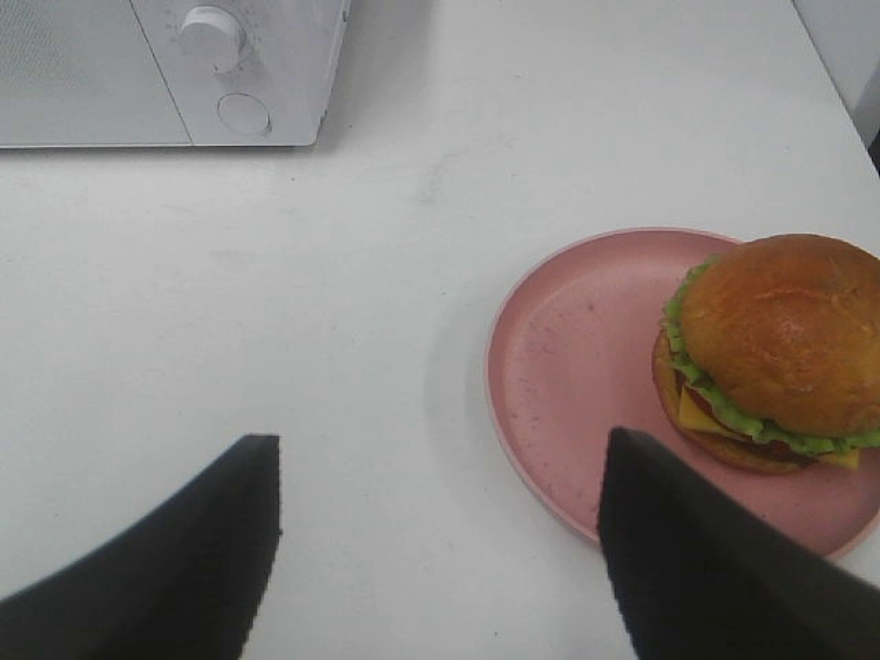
(1) Is the pink plate @ [578, 358] left or right of the robot hand?
Solution: right
(2) How far off is the pink plate @ [578, 358] from whoever took this picture?
Solution: approximately 40.1 cm
